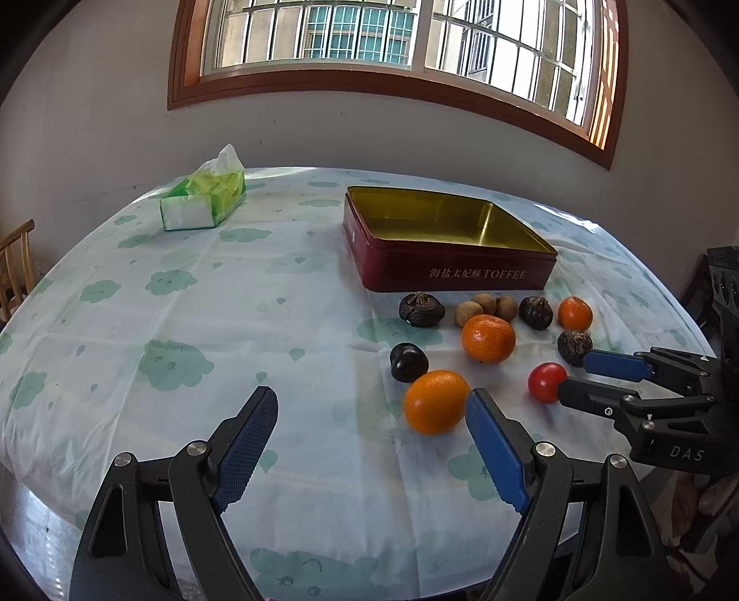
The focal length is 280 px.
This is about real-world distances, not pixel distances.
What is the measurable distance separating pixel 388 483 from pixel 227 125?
35.65 inches

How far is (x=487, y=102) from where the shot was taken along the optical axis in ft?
1.97

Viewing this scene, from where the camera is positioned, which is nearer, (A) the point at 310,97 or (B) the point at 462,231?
(B) the point at 462,231

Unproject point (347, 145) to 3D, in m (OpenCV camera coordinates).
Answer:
(-0.065, -0.468, 0.695)

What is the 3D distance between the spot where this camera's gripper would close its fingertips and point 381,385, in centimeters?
5.2

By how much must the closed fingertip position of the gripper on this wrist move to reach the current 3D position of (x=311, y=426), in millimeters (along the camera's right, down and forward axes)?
(-33, 30, 21)

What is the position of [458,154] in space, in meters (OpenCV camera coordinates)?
(0.258, -0.466, 0.713)

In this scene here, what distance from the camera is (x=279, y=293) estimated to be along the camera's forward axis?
242 millimetres

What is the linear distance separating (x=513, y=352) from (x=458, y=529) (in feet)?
0.49

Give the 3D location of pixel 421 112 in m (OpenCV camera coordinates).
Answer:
(0.141, -0.557, 0.636)

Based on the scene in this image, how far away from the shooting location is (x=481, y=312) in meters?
0.22

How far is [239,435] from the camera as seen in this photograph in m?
0.07

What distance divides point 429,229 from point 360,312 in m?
0.22

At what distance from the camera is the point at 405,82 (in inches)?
22.57

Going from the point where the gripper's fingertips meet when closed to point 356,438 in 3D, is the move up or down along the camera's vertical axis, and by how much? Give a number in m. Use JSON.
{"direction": "down", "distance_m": 0.035}

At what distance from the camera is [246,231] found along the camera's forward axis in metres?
0.33

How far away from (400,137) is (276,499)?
82.6 centimetres

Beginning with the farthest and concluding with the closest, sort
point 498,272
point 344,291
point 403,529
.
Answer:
point 498,272
point 344,291
point 403,529

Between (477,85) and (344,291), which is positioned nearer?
(344,291)

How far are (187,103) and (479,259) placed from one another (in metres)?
0.91

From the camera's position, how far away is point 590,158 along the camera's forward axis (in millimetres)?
668

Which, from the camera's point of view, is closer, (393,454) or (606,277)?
(393,454)

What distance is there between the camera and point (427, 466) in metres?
0.14

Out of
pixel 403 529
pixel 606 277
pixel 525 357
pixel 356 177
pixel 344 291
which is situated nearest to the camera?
pixel 403 529

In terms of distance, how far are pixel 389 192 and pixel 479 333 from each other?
0.27m

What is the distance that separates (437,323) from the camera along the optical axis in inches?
9.22

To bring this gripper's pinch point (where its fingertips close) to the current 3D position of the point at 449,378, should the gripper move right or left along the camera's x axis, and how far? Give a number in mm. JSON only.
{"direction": "right", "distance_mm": 44}
